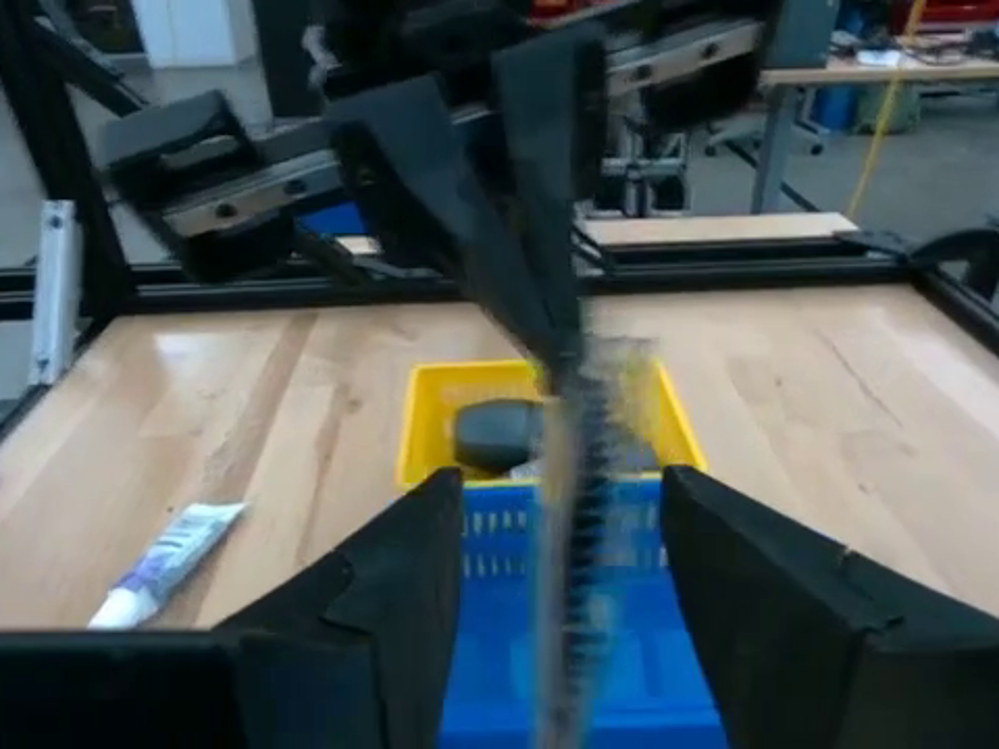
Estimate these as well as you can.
Does the distance from the fingertips to the yellow bin at (454, 385), in a straight line, come to more than 70 centimeters?
[a] Yes
[b] No
[b]
in the image, relative to the yellow bin at (454, 385), is the blue bin at (652, 706) left or right?
[a] right
[b] left
[a]
up or down in the image to move the gripper toward the blue bin at (652, 706)?
[a] down
[b] up
[a]
What depth direction, closer to the camera or farther from it, takes the yellow bin at (454, 385) to the blue bin at (652, 706)?
[a] closer
[b] farther
[a]
